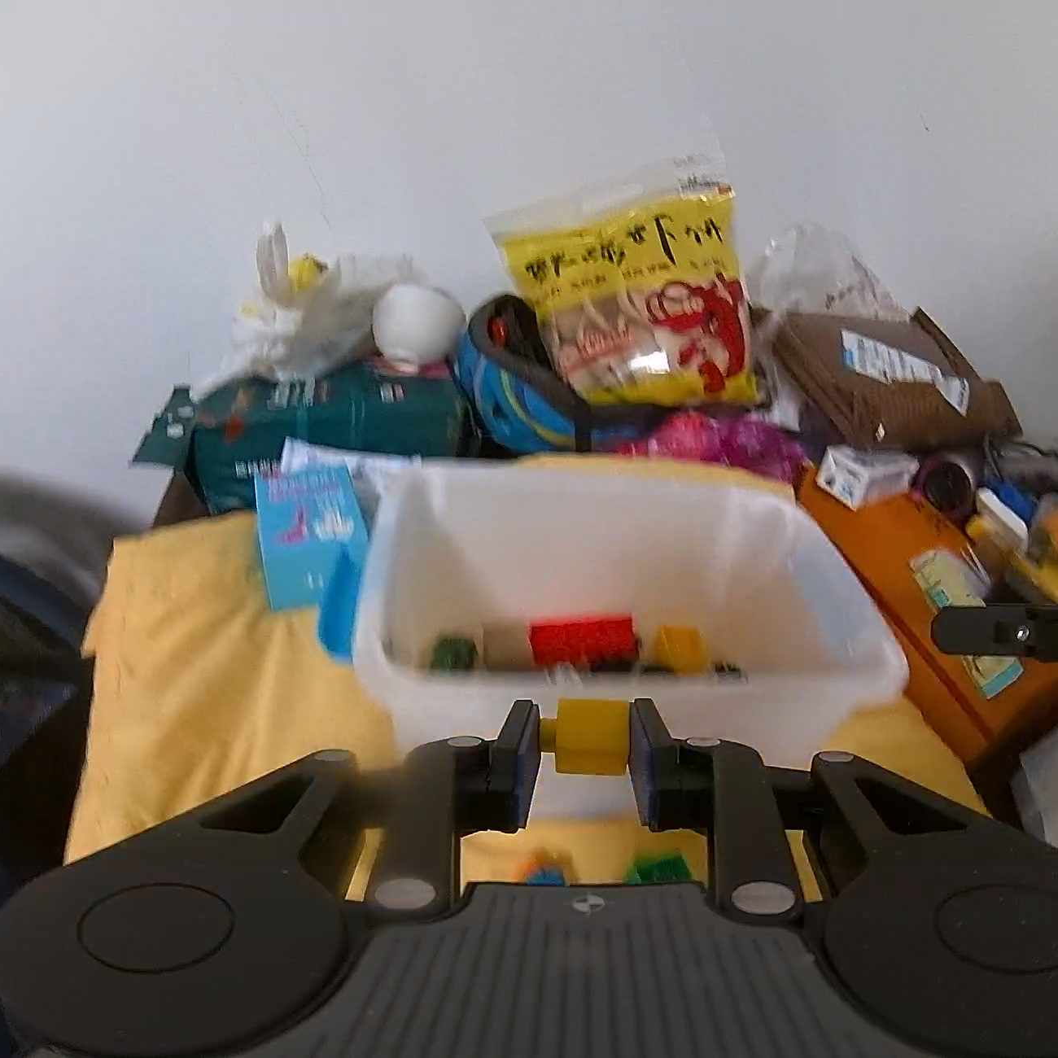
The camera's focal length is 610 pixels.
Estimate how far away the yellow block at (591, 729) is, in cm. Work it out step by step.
Physical size ≈ 1.9 cm
Edges: (591, 699), (591, 774)
Size in the image = 774 - 699 = 75 px
Distance from the camera = focal length × physical size / size in the image = 610 × 1.9 / 75 = 15.5 cm
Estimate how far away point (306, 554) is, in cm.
39.0
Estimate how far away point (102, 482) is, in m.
0.610
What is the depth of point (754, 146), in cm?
56.3
